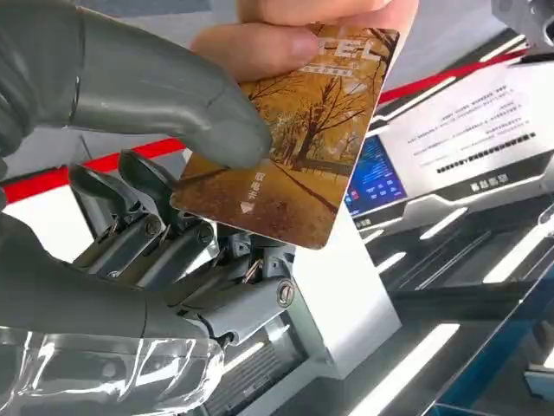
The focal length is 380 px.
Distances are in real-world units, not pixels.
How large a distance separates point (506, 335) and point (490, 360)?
0.27m

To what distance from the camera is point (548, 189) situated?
19.414 feet

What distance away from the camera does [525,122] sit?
6207 mm

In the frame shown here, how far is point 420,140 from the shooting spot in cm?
663.0

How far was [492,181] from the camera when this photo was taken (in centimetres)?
627.0

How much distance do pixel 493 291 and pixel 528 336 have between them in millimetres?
806

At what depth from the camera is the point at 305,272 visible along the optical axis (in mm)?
3378

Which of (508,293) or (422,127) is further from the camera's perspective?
(422,127)

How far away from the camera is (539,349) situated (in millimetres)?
2596

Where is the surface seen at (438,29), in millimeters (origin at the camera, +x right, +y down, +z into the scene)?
(1803, -2002, 4248)

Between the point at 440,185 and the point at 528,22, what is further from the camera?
the point at 440,185

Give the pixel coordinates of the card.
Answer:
(302, 139)

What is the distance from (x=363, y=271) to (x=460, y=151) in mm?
3871

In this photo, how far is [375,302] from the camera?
3.76 metres

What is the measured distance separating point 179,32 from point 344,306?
2.68 meters

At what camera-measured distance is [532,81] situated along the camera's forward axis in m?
6.21

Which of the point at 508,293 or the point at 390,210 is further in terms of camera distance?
the point at 390,210

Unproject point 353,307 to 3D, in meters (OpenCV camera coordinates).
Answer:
(0.726, 0.945, 3.587)
